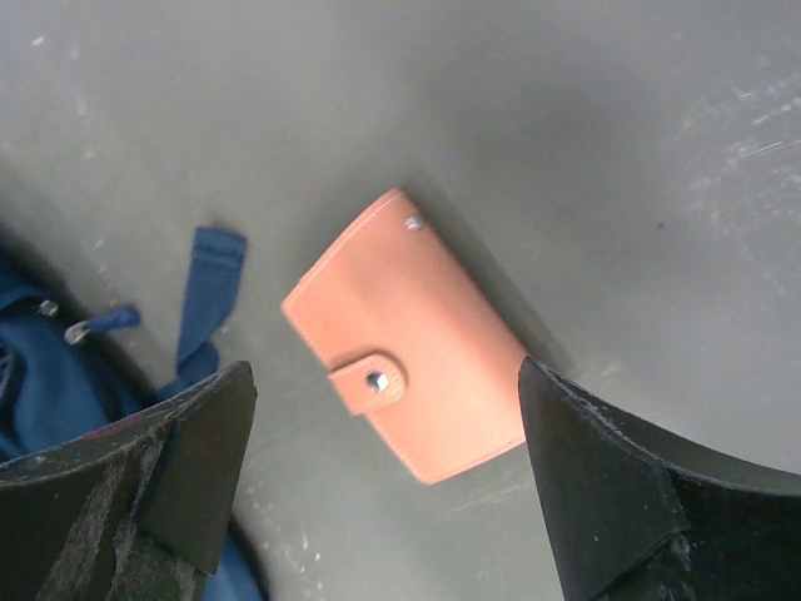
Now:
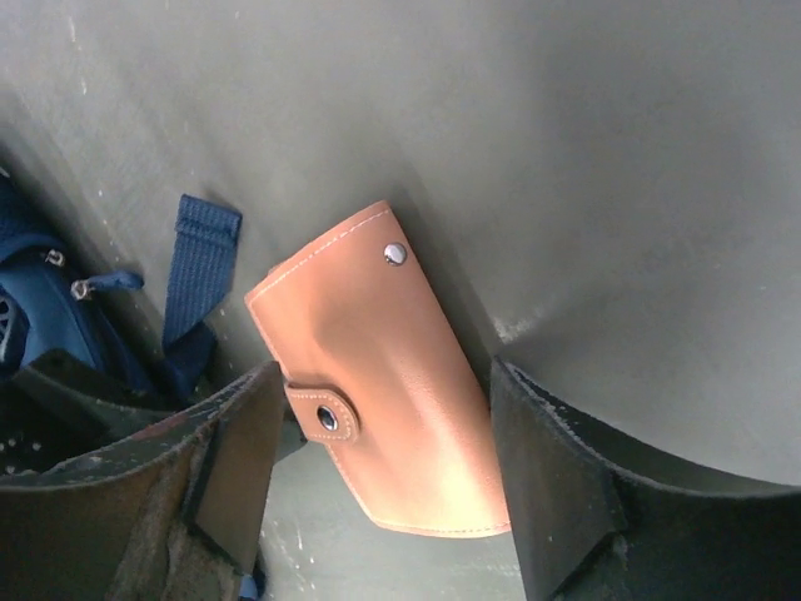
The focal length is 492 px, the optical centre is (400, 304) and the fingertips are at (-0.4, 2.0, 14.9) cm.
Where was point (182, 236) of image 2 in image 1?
[195, 261]
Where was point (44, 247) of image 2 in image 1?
[37, 299]
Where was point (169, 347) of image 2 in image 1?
[181, 365]
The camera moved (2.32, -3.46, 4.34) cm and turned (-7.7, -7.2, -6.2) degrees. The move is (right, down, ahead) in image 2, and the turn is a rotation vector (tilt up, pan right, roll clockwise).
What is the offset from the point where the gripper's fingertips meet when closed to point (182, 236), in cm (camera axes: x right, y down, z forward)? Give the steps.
Same point in image 1: (195, 261)
Lens distortion: small
Corrected for the turn = (195, 261) rotated by (7.7, 7.2, 6.2) degrees = (270, 178)
Parallax in x = 270 − 182 = 88 px
Pixels from centre = 270 − 400 = -130 px
Depth = (focal length × move right − pixels from centre × move ahead) / parallax = (492 × 2.32 − (-130) × 4.34) / 88 = (1141.44 − (-564.2)) / 88 = 1705.64 / 88 = 19.4 cm
Right of the camera = (x − centre x) × depth / focal length = (182 − 400) × 19.4 / 492 = -8.6 cm
Down from the camera = (y − centre y) × depth / focal length = (236 − 304) × 19.4 / 492 = -2.7 cm
From the fingertips = (right, down, depth) − fingertips = (-8.6, -2.7, 19.4) − (-0.4, 2.0, 14.9) = (-8.2, -4.7, 4.5) cm
Would the fingertips close on that exact spot? no
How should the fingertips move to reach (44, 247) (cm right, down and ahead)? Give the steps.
Same point in image 1: (37, 299)
Lens distortion: small
Corrected for the turn = (37, 299) rotated by (7.7, 7.2, 6.2) degrees = (126, 202)
Parallax in x = 126 − 44 = 82 px
Pixels from centre = 126 − 400 = -274 px
Depth = (focal length × move right − pixels from centre × move ahead) / parallax = (492 × 2.32 − (-274) × 4.34) / 82 = (1141.44 − (-1189.16)) / 82 = 2330.6 / 82 = 28.4 cm
Right of the camera ≈ -20.9 cm
Down from the camera ≈ -3.4 cm
From the fingertips = (right, down, depth) − fingertips = (-20.9, -3.4, 28.4) − (-0.4, 2.0, 14.9) = (-20.5, -5.4, 13.5) cm
Would the fingertips close on that exact spot? no
